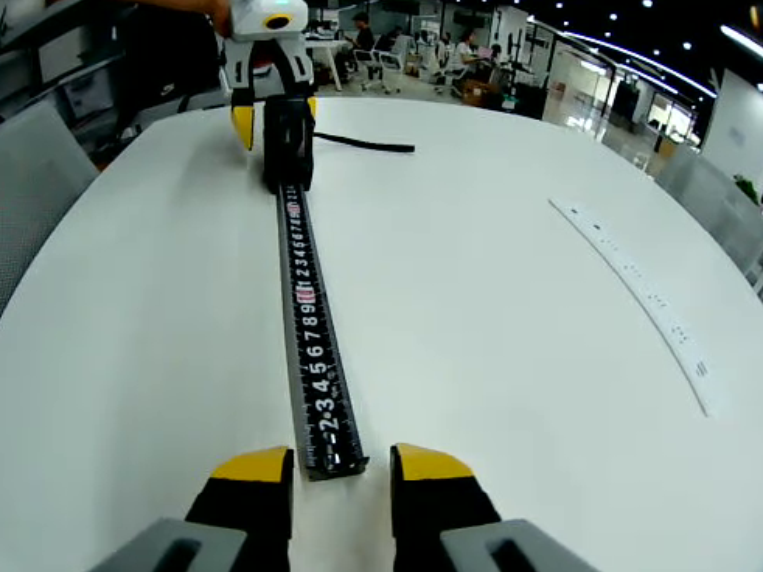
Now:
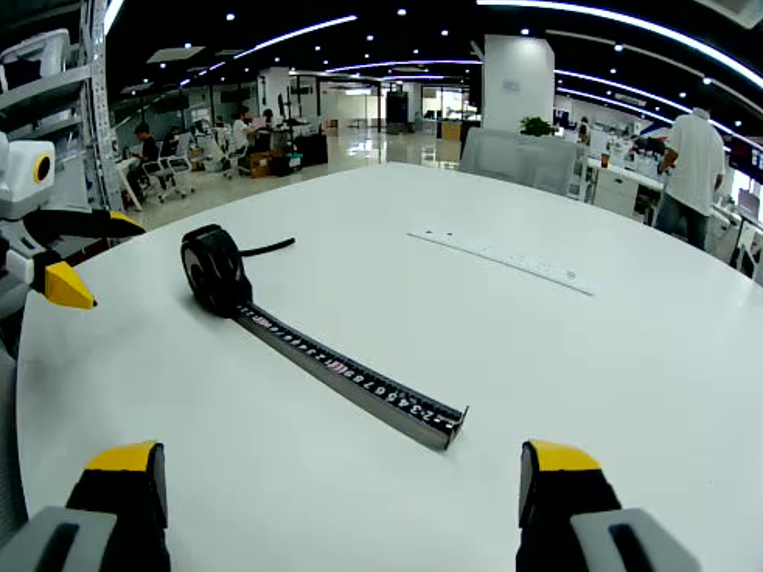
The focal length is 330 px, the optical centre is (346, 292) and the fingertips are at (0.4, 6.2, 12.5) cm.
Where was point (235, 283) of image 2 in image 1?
[294, 159]
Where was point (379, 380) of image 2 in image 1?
[328, 338]
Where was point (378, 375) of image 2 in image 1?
[331, 332]
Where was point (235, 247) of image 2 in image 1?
[308, 122]
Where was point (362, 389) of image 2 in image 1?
[299, 335]
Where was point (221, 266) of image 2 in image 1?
[284, 135]
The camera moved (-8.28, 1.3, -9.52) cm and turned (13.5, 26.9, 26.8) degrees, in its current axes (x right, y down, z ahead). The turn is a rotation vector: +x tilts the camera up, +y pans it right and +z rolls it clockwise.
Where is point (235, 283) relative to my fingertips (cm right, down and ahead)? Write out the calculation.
In image 1: (294, 159)
Lens distortion: small
Corrected for the turn = (294, 159) rotated by (-13.5, -26.9, -26.8) degrees = (71, 304)
Parallax in x = 71 - 235 = -164 px
Pixels from centre = 71 - 346 = -275 px
Depth = (focal length * move right - pixels from centre * move ahead) / parallax = (330 * (-8.28) - (-275) * (-9.52)) / (-164) = (-2732.4 - 2618) / (-164) = -5350.4 / (-164) = 32.6 cm
Right of the camera ≈ -11.4 cm
Down from the camera ≈ -0.9 cm
Offset = (right, down, depth) - fingertips = (-11.4, -0.9, 32.6) - (0.4, 6.2, 12.5) = (-11.8, -7.1, 20.1) cm
If I closed now, would that point be between the fingertips? no
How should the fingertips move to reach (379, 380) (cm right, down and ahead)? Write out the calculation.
In image 1: (328, 338)
Lens distortion: small
Corrected for the turn = (328, 338) rotated by (-13.5, -26.9, -26.8) degrees = (204, 477)
Parallax in x = 204 - 379 = -175 px
Pixels from centre = 204 - 346 = -142 px
Depth = (focal length * move right - pixels from centre * move ahead) / parallax = (330 * (-8.28) - (-142) * (-9.52)) / (-175) = (-2732.4 - 1351.84) / (-175) = -4084.24 / (-175) = 23.3 cm
Right of the camera = (x - centre x) * depth / focal length = (379 - 346) * 23.3 / 330 = 2.3 cm
Down from the camera = (y - centre y) * depth / focal length = (380 - 292) * 23.3 / 330 = 6.2 cm
Offset = (right, down, depth) - fingertips = (2.3, 6.2, 23.3) - (0.4, 6.2, 12.5) = (1.9, 0.0, 10.8) cm
If I closed now, would that point be between the fingertips? no
